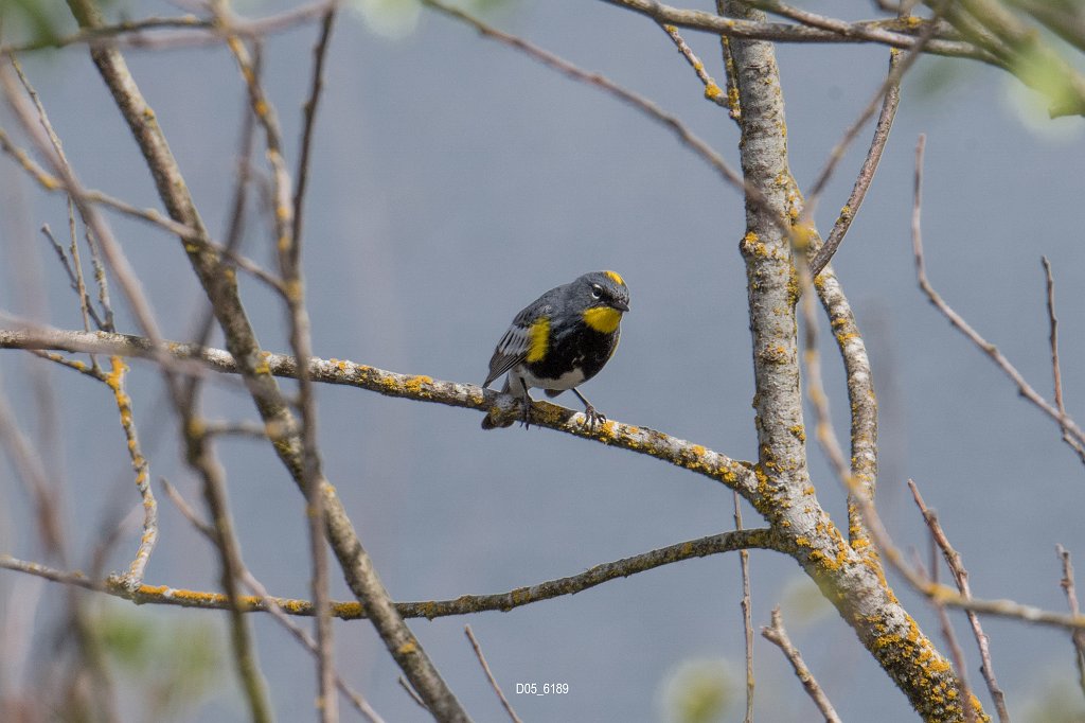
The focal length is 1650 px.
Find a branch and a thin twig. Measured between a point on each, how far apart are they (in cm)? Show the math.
Branch: pixel (799, 667), depth ≈ 101.4 cm
Thin twig: pixel (746, 612), depth ≈ 106.4 cm
Offset across the image ≈ 3.7 cm
Depth offset = 106.4 − 101.4 = 5.0 cm
Total distance = √(offset across the image² + depth offset²) = √(3.7² + 5.0²) = 6.2 cm
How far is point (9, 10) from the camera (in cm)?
83.1
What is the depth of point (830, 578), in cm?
120.1
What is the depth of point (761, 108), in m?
1.277
